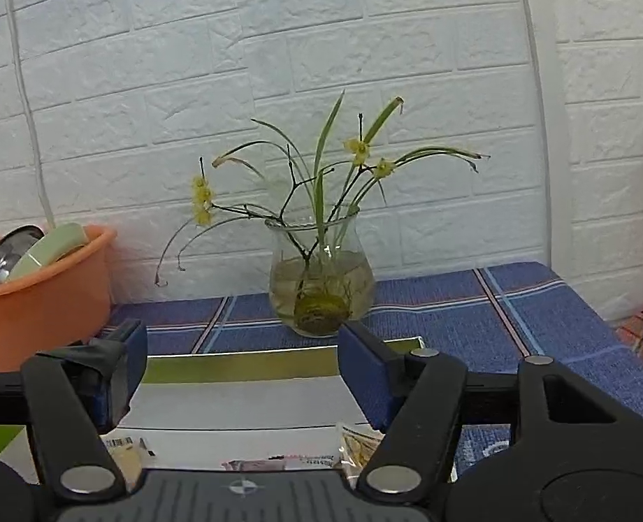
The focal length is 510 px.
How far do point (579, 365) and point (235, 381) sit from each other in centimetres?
27.7

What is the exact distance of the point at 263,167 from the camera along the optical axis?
0.615 m

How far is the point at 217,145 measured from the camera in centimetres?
61.1

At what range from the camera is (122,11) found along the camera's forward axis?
560 millimetres

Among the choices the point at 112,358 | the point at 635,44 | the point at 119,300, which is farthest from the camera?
the point at 119,300

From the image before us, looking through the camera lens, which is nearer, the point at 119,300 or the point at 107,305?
the point at 107,305

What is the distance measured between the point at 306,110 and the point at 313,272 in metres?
0.199

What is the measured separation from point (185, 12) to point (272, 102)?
154 millimetres

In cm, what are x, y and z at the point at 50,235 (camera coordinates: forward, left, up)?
(47.1, 26.9, 2.1)

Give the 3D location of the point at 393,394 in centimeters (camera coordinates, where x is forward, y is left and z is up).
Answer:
(9.8, -1.4, -2.6)

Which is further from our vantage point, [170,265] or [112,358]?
[170,265]

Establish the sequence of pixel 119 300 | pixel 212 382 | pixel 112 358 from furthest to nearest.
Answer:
pixel 119 300, pixel 212 382, pixel 112 358

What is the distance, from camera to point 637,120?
1.857 ft

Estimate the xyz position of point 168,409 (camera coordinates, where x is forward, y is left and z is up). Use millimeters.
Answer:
(374, 112, -115)

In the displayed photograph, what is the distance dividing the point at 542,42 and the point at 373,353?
0.567 m

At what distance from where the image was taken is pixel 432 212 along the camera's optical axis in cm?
62.2

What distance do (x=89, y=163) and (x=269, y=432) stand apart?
44.7 centimetres

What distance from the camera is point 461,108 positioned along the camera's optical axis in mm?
581

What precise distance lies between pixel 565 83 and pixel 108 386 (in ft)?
2.035

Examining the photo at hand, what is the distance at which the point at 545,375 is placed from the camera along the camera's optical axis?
0.087 metres

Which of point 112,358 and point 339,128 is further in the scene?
point 339,128

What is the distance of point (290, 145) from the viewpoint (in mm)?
606

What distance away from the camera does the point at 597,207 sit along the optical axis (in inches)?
23.84
